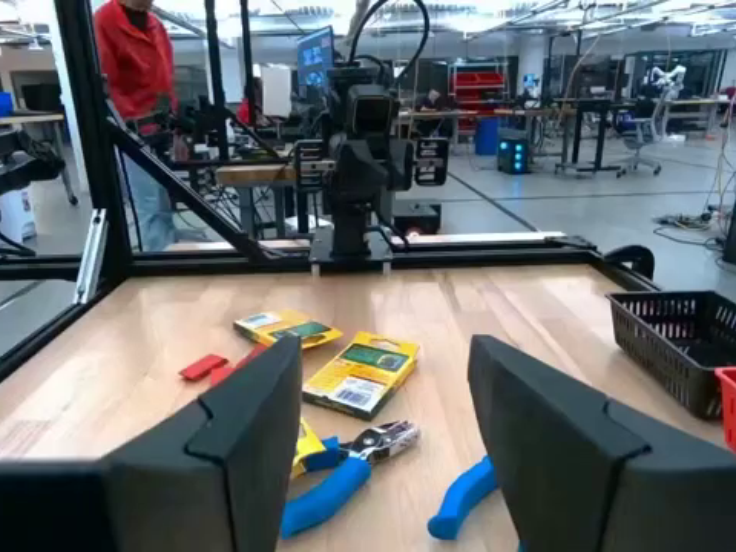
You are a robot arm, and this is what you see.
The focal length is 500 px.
- tool tip to the box located at 358,381: 35 centimeters
- tool tip to the pliers located at 385,439: 28 centimeters
